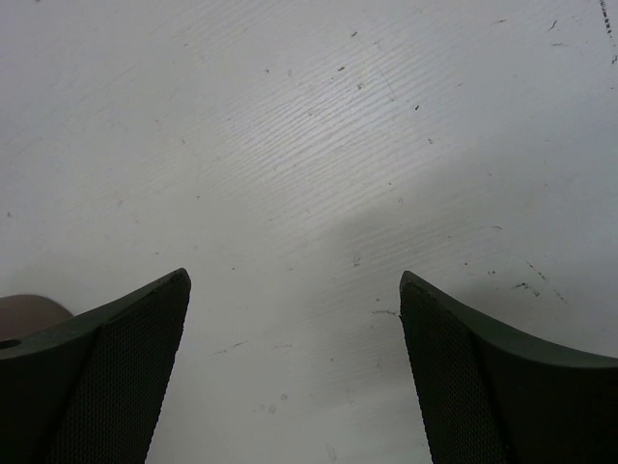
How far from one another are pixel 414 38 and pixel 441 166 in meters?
0.079

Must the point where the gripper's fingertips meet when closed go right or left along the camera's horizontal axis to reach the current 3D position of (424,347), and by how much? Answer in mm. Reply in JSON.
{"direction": "right", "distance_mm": 42}

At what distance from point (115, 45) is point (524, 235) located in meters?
0.321

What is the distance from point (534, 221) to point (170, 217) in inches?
9.84

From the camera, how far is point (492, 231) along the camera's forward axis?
22.6cm

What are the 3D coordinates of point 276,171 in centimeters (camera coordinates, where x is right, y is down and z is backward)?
(-2.3, -4.6, -26.2)

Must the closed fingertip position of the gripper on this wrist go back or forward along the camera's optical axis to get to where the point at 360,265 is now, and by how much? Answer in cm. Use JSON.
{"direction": "forward", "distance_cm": 10.3}

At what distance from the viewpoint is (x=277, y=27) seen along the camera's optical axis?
25.1 cm

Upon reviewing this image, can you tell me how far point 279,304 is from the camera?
0.897ft

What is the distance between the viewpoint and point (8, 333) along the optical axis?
297 millimetres

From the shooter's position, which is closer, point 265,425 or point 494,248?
point 494,248

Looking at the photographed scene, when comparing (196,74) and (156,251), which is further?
(156,251)

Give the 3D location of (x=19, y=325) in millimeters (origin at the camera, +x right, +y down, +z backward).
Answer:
(-237, 72, -306)

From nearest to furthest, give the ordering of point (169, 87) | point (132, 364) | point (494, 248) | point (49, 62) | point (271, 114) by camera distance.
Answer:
point (132, 364) < point (494, 248) < point (271, 114) < point (169, 87) < point (49, 62)

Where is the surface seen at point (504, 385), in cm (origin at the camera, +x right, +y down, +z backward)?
(3.5, 2.7, -6.8)

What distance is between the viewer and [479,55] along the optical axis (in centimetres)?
21.7

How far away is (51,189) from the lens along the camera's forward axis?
325 mm

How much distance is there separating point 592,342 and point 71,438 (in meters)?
0.256

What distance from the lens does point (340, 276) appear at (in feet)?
0.844

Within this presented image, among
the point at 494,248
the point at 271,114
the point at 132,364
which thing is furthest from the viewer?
the point at 271,114

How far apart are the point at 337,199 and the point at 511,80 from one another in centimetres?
12.2

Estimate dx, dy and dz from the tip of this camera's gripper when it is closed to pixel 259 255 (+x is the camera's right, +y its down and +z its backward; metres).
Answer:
(-0.030, -0.004, -0.124)

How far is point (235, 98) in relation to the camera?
0.870ft

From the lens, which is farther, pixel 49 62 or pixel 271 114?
pixel 49 62

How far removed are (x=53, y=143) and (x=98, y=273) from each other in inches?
4.59

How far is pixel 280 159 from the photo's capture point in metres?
0.260

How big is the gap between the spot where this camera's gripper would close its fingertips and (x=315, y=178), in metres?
0.120
